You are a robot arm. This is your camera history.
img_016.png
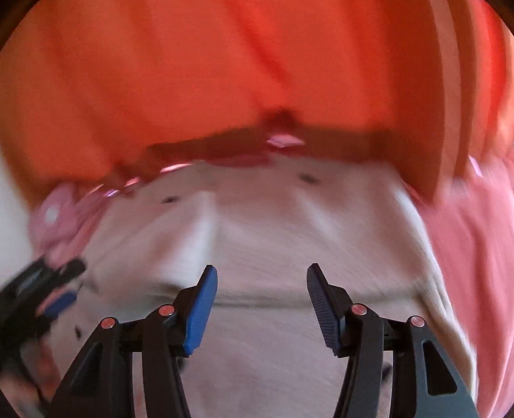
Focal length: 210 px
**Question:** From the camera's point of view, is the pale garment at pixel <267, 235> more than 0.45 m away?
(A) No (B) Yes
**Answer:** (A)

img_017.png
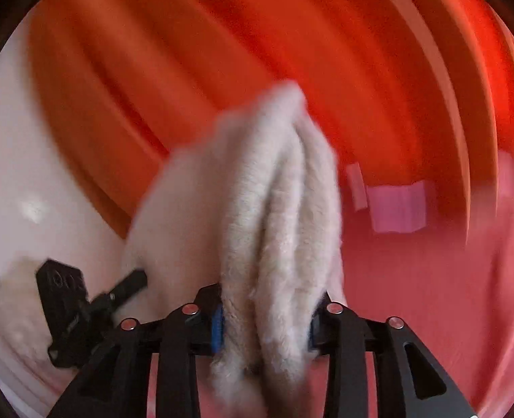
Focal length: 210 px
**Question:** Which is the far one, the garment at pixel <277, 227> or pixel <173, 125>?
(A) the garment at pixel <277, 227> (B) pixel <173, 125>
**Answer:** (B)

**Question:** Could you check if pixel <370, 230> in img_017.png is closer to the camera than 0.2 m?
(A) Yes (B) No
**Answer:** (B)

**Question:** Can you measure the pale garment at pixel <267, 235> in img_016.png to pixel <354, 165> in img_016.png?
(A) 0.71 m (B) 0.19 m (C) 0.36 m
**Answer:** (B)

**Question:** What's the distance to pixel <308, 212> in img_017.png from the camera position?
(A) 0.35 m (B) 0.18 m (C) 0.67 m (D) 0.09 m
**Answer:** (D)

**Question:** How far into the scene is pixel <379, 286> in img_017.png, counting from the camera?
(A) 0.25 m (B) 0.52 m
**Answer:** (A)

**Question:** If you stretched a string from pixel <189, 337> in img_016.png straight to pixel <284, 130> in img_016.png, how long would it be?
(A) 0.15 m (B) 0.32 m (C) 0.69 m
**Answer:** (B)

